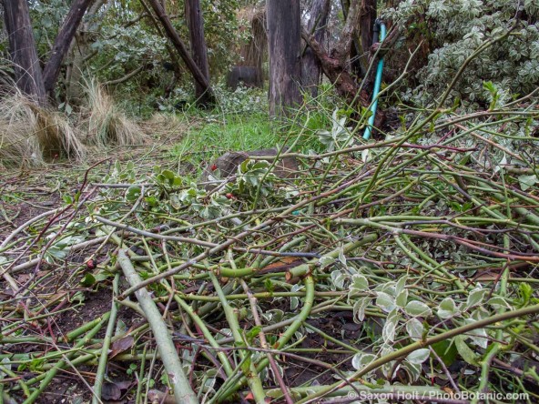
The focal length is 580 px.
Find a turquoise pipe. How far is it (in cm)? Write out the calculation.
Position in the image: (376, 81)
Opposite edges: (368, 139), (381, 21)
Size in pixels = √((381 - 368)² + (139 - 21)²) = 119 px
True size ≈ 83.6 cm
Depth = focal length · true size / size in pixels = 580 · 83.6 / 119 = 407.5 cm
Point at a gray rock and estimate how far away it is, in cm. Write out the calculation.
Position in the image: (239, 157)
Opposite edges: (206, 167), (297, 162)
Size in pixels = √((297 - 206)² + (167 - 162)²) = 91 px
True size ≈ 46.3 cm
Depth = focal length · true size / size in pixels = 580 · 46.3 / 91 = 295.1 cm
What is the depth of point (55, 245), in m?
2.19
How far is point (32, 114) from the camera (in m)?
4.02
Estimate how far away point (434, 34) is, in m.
3.67
